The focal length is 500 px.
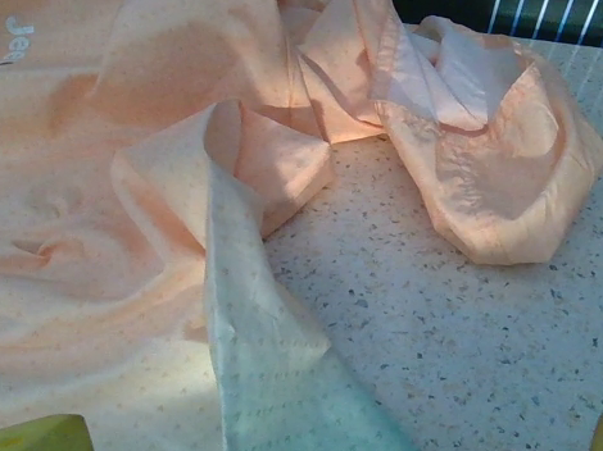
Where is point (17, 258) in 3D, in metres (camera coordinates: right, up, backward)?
(-0.112, -0.013, -0.204)

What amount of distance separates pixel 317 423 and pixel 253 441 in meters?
0.028

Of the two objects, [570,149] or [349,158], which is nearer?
[570,149]

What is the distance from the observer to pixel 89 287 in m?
0.193

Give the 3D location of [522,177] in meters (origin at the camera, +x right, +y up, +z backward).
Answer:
(0.093, 0.020, -0.207)

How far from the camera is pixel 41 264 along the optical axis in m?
0.204

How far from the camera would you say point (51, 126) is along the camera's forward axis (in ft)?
0.834

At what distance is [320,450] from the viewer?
15.3cm

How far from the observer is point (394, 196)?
252 millimetres

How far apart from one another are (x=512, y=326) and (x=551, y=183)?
0.060 metres

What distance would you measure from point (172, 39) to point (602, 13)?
1.123 ft

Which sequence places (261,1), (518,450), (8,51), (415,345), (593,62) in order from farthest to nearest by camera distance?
1. (593,62)
2. (8,51)
3. (261,1)
4. (415,345)
5. (518,450)

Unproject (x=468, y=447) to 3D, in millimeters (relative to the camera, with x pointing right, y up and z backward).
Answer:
(56, -75, -161)

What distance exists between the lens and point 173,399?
6.71 inches

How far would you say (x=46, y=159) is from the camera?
25.1cm

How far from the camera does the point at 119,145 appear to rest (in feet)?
0.847

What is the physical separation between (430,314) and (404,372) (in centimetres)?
3.0

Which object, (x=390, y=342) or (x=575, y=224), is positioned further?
(x=575, y=224)

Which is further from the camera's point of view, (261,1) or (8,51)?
(8,51)

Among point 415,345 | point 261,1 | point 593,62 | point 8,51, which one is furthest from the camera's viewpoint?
point 593,62

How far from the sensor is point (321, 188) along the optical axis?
0.255 meters

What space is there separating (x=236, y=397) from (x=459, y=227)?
0.393 feet

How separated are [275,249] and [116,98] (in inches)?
4.27
